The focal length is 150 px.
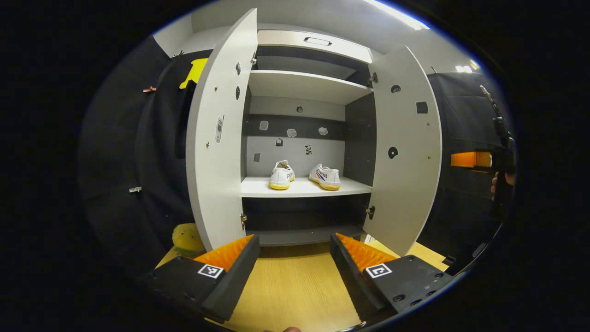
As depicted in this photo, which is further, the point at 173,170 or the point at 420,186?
the point at 173,170

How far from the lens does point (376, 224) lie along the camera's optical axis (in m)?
0.428

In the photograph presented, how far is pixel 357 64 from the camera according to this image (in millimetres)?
452

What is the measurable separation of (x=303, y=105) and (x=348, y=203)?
1.921 feet

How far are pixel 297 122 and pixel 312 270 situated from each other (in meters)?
0.725

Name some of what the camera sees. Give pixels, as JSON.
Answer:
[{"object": "yellow wooden floor", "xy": [295, 286]}, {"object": "tall grey shoe cabinet", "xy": [313, 44]}]

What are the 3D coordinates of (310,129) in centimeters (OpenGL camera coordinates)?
(8.2, 20.9, -70.4)

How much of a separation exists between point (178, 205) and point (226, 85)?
2.896ft

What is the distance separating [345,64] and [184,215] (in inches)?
51.07

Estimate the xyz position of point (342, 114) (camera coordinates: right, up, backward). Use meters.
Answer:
(0.260, 0.323, -0.715)

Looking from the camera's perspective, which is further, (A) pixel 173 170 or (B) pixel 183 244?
(A) pixel 173 170

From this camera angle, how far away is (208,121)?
0.556ft

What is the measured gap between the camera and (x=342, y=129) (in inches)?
28.50

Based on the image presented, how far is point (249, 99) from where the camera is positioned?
584mm

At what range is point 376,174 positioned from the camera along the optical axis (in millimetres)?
469

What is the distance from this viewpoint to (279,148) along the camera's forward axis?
0.692 metres

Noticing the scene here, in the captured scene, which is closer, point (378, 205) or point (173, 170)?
point (378, 205)

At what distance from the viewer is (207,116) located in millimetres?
164
